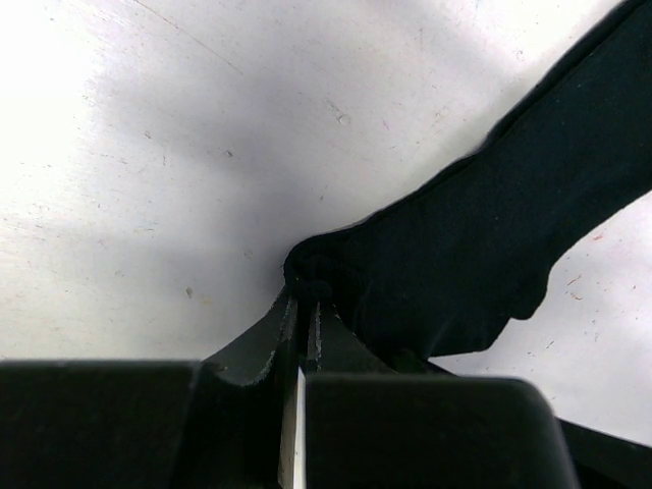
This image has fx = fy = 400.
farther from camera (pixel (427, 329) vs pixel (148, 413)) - pixel (427, 329)
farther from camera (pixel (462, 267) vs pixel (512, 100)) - pixel (462, 267)
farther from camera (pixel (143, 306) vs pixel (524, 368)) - pixel (524, 368)
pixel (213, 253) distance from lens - 13.4 centimeters
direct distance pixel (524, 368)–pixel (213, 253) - 21.7 centimeters
